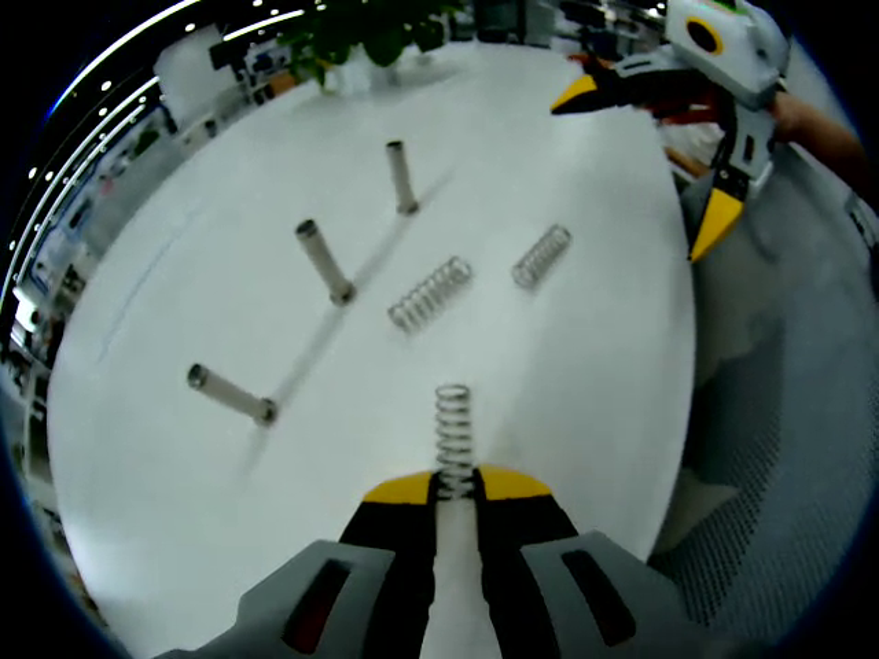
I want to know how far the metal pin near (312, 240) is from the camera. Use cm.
12
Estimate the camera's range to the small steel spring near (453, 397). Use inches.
5
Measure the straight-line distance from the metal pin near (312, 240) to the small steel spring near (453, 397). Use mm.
102
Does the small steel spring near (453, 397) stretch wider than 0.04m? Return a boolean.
False
